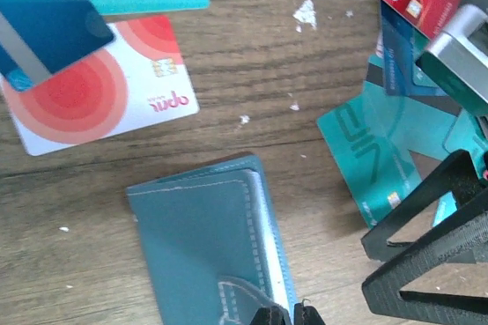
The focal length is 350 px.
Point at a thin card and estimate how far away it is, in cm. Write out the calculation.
Location: (132, 85)
Edges: (9, 107), (183, 60)
Apparent size = √((183 − 9)² + (107 − 60)²) = 180 px
Real size ≈ 8.6 cm
Distance from the camera = focal length × real size / apparent size = 350 × 8.6 / 180 = 16.7 cm
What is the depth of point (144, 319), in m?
0.19
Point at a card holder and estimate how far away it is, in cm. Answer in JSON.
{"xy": [208, 228], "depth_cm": 14.6}
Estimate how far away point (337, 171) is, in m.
0.23
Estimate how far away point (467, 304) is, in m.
0.14
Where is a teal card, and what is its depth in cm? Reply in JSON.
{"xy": [147, 3], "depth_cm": 18.0}
